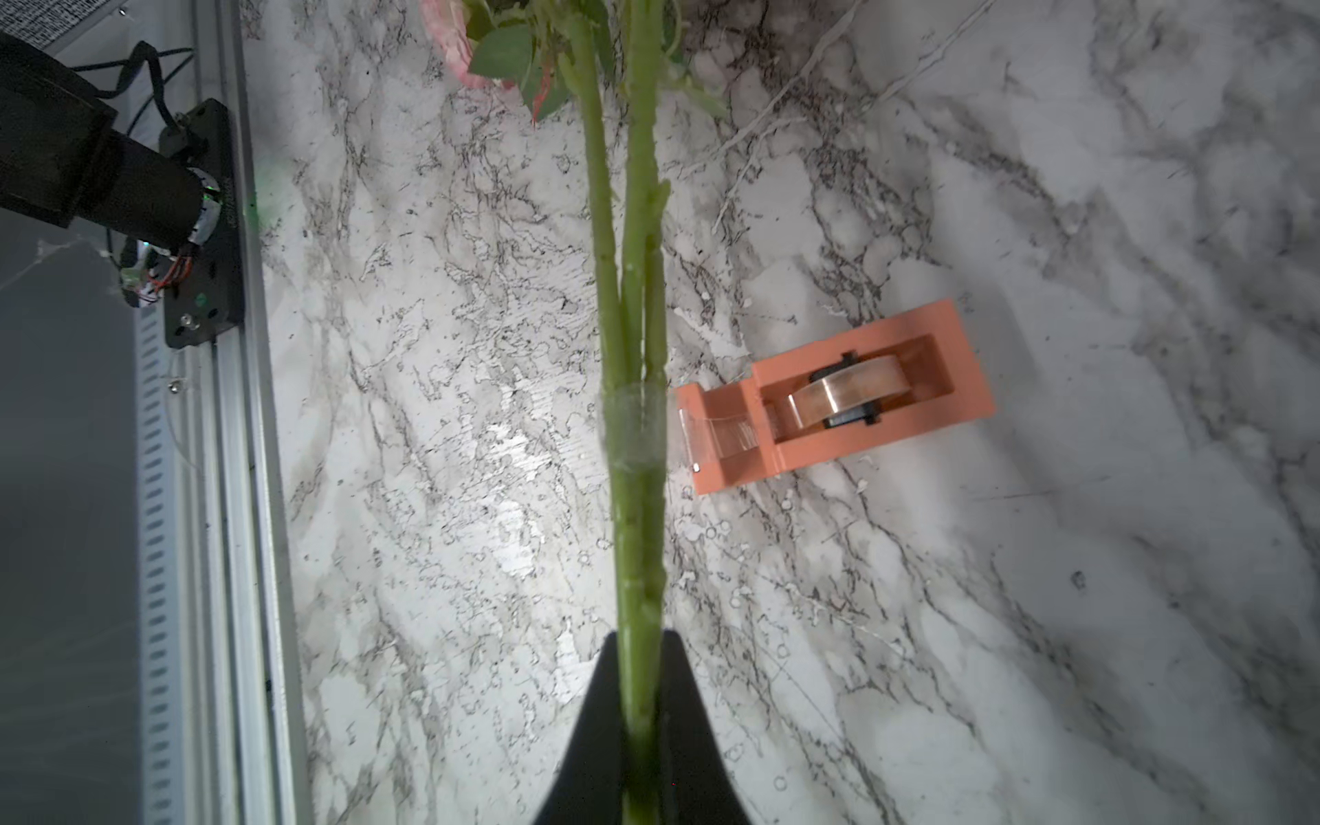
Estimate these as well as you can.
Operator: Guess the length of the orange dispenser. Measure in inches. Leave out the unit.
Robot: 4.4
